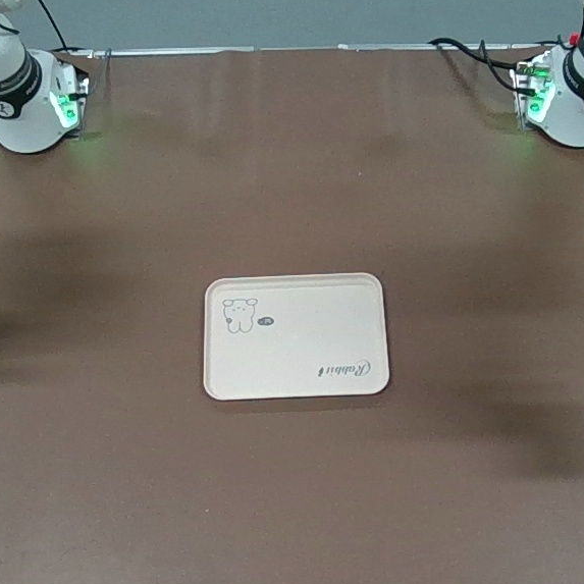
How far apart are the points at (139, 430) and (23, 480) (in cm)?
19.5
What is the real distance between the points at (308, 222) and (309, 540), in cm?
56.0
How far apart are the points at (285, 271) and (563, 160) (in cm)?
56.7
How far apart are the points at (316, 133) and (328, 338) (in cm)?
42.1
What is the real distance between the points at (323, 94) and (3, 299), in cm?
71.3
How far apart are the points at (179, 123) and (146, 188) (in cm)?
15.2
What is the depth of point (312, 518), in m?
1.035
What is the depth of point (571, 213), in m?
1.212
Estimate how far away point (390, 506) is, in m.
1.040
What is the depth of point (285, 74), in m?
1.319
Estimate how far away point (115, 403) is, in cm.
110.8
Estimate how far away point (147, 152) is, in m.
1.278
